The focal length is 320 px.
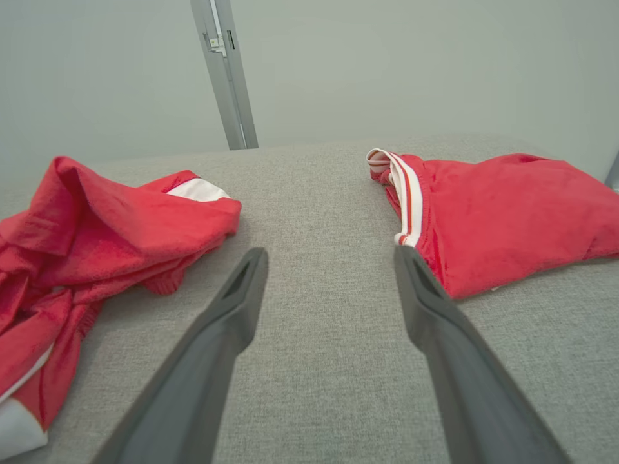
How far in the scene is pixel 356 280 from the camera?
231mm

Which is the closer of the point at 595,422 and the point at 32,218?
the point at 595,422

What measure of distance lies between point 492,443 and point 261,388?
0.493 ft

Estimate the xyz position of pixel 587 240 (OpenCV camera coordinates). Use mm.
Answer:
(200, 6, 219)

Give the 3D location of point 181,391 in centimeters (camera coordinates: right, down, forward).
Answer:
(-2.5, 3.1, 6.2)

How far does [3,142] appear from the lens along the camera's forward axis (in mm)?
795

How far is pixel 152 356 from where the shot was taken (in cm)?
20.0

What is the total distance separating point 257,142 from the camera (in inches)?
31.69

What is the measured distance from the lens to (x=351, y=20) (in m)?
0.64

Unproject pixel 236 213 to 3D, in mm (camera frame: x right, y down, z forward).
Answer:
(-57, -15, 252)

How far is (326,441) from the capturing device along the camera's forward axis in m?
0.16

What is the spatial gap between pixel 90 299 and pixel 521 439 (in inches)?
9.04

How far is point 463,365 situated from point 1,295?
23.3 centimetres

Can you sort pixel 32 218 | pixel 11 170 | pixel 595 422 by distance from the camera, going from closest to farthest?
pixel 595 422 → pixel 32 218 → pixel 11 170

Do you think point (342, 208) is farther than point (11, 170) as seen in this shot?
No

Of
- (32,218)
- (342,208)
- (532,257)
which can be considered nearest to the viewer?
(32,218)

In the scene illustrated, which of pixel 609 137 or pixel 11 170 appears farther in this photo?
pixel 11 170

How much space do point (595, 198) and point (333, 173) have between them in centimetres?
24.4

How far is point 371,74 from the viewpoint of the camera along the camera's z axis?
27.63 inches

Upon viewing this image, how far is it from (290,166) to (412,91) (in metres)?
0.48

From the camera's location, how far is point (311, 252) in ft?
0.85

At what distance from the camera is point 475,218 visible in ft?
0.79
